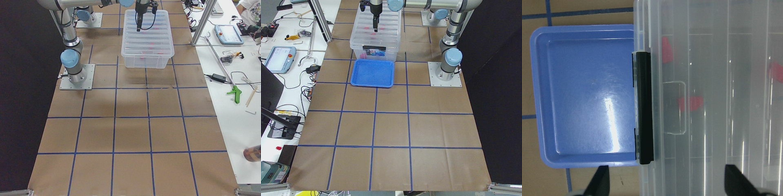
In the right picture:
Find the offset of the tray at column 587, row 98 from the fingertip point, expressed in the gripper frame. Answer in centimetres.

17.4 left, 2.6 up and 30.8 forward

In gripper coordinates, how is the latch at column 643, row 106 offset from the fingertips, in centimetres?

2.8 left, 3.1 up and 13.9 forward

